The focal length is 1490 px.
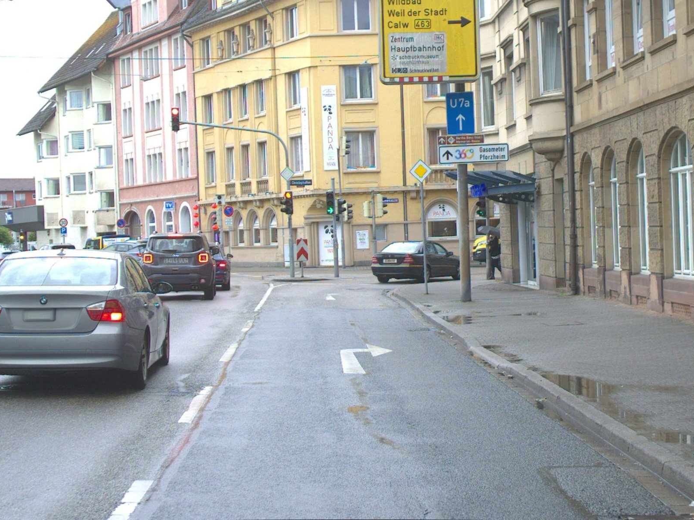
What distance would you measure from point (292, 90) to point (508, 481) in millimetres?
67337

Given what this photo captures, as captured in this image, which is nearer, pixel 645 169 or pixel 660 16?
pixel 660 16

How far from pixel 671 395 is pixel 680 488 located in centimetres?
446

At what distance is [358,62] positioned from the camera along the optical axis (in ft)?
236

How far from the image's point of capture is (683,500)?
8.75m

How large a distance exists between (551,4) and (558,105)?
2.22 m

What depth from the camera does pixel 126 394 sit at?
571 inches

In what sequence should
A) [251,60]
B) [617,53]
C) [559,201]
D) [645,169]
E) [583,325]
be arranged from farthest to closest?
[251,60]
[559,201]
[617,53]
[645,169]
[583,325]

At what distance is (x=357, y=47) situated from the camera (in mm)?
71833

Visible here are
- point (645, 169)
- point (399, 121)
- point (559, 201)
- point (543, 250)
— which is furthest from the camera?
point (399, 121)

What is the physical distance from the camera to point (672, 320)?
2227 centimetres

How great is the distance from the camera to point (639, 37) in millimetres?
26313

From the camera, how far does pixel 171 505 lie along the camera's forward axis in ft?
27.6

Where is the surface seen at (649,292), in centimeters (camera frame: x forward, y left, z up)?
(2614, -531, -57)

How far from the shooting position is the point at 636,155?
87.2 feet

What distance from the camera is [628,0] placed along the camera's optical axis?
93.2 feet

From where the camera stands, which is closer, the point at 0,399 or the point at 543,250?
the point at 0,399

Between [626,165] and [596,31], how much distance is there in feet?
12.0

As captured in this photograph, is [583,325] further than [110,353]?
Yes

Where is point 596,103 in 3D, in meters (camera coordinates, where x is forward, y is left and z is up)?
(30.22, -5.08, 3.16)

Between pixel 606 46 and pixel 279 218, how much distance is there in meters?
48.5

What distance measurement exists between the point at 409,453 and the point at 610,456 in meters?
1.43

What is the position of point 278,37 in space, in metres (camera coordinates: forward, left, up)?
(78.11, 3.60, 11.65)
